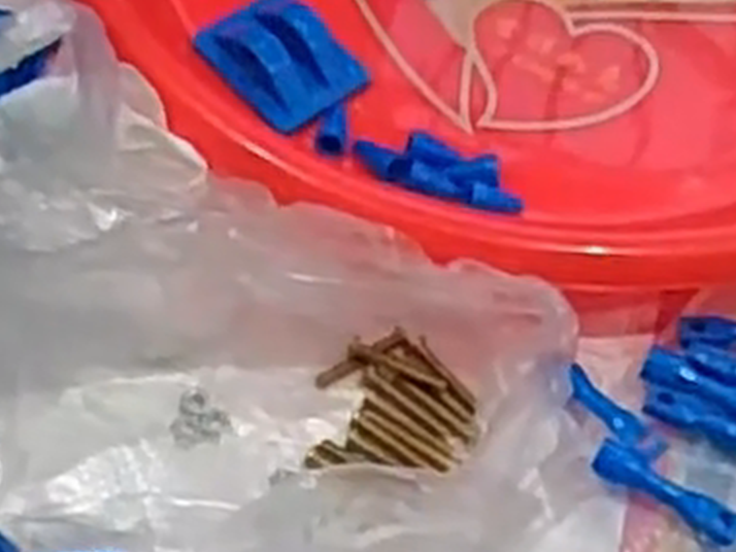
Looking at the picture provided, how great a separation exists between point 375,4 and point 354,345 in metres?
0.119

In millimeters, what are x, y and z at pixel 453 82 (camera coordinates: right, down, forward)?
(25, -57, 408)

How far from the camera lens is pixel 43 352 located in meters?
0.342

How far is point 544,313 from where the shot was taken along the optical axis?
33.9 centimetres

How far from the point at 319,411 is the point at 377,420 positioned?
1.5 cm

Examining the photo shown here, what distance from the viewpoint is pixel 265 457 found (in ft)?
1.134

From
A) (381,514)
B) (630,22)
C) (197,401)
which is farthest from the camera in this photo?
(630,22)

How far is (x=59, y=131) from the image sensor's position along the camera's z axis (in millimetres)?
349

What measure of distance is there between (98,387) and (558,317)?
0.117 meters

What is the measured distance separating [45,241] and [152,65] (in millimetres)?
75

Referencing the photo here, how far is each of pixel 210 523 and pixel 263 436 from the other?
0.031 metres

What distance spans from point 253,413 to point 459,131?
0.104 m

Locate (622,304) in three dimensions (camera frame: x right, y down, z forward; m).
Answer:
(0.067, 0.007, 0.376)

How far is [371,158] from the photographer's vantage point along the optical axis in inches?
15.23

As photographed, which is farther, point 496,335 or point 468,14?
point 468,14

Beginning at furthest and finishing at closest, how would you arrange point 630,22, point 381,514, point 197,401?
point 630,22
point 197,401
point 381,514

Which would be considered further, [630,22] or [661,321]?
[630,22]

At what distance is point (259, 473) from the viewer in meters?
0.343

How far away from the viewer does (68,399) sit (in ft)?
1.146

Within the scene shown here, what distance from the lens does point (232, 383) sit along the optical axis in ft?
1.163

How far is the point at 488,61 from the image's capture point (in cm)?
41.3

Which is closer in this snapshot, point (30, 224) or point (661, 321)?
point (30, 224)

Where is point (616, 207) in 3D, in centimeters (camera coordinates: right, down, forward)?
(6.8, -1.9, 38.7)
